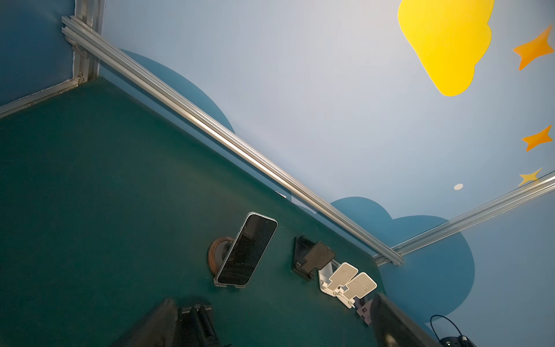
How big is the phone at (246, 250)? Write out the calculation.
Physical size ≈ 14.2 cm
Endpoints: (229, 284), (264, 216)
Apparent size = √((264 - 229)² + (284 - 216)²) = 76 px
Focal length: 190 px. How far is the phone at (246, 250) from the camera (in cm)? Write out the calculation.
Distance = focal length · physical size / apparent size = 190 · 14.2 / 76 = 35.5 cm
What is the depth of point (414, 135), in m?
0.522
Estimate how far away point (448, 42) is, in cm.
39.4
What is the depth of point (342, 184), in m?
0.634
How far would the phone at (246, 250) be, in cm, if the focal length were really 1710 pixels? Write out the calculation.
Distance = focal length · physical size / apparent size = 1710 · 14.2 / 76 = 319.5 cm
